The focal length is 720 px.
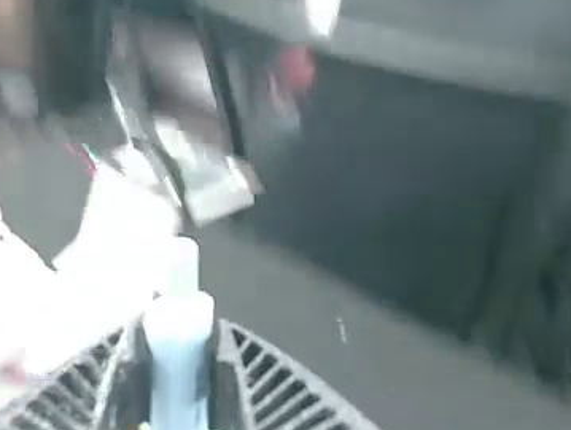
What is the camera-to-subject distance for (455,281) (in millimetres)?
780

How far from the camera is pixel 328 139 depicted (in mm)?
782

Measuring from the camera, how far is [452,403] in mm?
497

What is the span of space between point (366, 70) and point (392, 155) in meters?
0.090

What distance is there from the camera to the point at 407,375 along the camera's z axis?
514mm

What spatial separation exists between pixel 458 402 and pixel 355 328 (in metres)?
0.091

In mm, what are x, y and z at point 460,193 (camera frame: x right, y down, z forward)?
(172, -21, 733)

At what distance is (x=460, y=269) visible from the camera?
771 mm

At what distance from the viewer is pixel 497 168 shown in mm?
708

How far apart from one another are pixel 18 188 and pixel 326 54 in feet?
1.106

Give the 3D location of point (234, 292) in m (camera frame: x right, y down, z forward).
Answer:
(-0.040, 0.061, 0.570)

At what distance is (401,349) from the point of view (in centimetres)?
53.8

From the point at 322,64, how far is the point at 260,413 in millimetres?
673

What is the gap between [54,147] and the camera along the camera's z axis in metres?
0.767

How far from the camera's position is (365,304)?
57.9cm

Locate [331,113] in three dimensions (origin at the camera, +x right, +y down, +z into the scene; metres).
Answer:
(0.048, -0.107, 0.769)

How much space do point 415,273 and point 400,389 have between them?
31.0 centimetres
